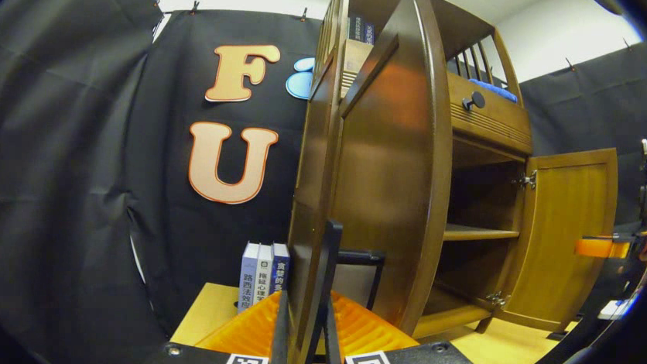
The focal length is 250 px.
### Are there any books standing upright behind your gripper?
Yes, there are.

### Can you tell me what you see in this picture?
A brown wooden cabinet with an open door stands beside three upright books, in front of dark curtains with the letters F and U on them, with orange gripper fingers at the bottom.

### For this image, determine the depth of the shelf seen at (480,233). Report lengths in inches. Leave out the unit.
18.7

### Tell me the distance from the viewpoint to the point seen at (206,309). Report lengths in inches. Leave out the unit.
22.3

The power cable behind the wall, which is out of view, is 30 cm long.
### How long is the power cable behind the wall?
The power cable is 30 cm long.

### which one closer to camera, the point at (160,235) or the point at (493,261)?
point at (493,261)

### How far are the point at (493,261) and the shoe cabinet seen at (484,118) from each other? Report lengths in inches. Leave out the unit.
17.5

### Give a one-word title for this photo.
Cabinet

